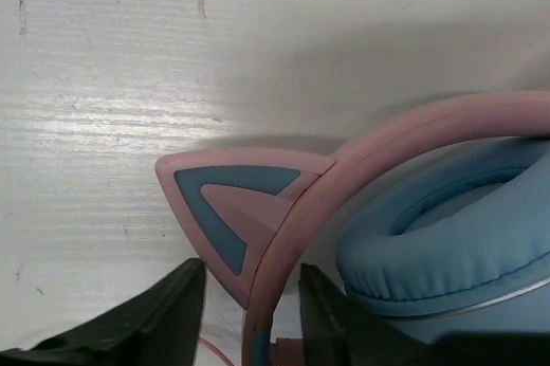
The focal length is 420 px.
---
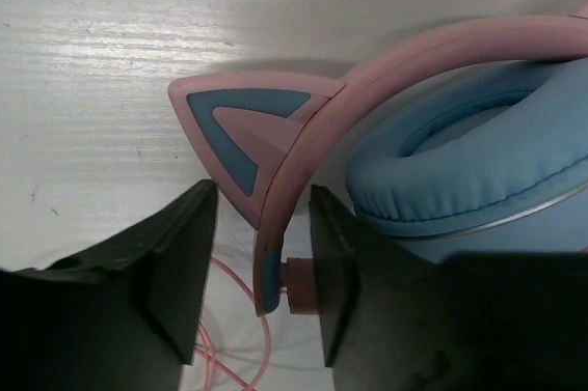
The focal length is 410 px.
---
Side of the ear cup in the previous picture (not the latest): right.
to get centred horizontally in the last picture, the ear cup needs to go left.
